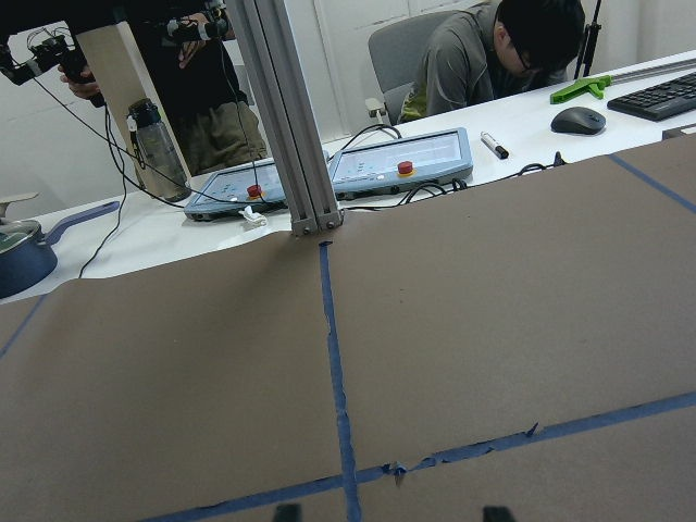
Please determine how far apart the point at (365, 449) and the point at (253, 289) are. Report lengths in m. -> 0.277 m
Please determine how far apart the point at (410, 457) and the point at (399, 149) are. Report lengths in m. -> 0.825 m
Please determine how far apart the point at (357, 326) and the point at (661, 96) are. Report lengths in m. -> 0.945 m
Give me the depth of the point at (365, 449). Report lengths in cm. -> 36.7 cm
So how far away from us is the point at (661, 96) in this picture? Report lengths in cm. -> 104.7 cm
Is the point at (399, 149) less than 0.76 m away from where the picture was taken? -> no
